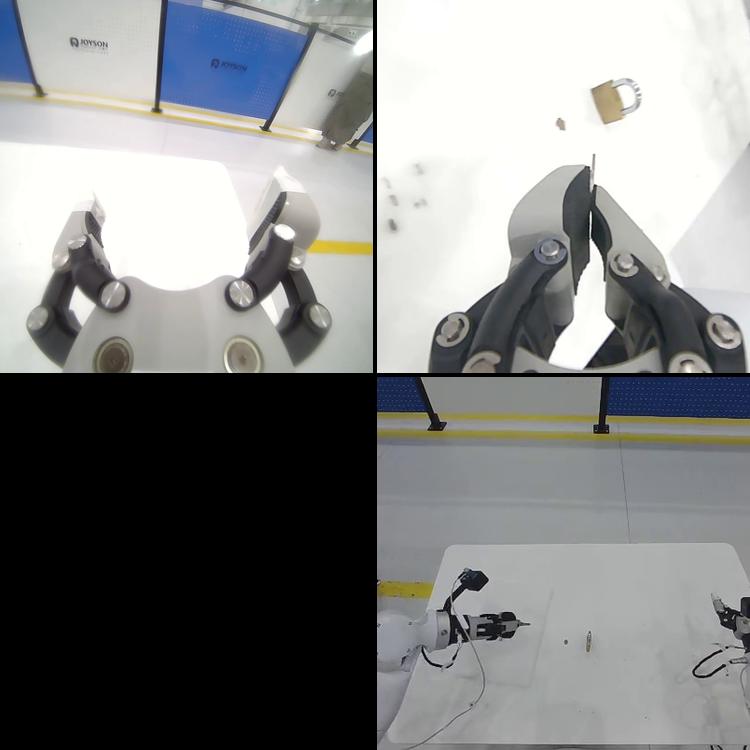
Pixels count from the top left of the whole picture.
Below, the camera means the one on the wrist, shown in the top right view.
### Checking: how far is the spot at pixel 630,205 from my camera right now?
0.354 meters.

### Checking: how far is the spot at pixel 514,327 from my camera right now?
0.072 meters.

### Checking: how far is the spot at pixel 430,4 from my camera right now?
0.235 meters.

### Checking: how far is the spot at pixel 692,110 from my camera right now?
0.437 meters.

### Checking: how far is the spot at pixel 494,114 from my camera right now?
0.262 meters.

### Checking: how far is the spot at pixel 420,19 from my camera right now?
0.231 meters.

